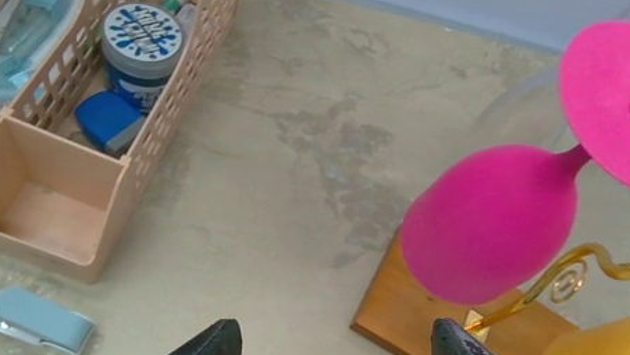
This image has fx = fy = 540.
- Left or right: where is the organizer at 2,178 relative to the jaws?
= left
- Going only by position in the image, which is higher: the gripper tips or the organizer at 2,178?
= the organizer at 2,178
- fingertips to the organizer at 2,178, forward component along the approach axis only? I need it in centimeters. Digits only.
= 20.8
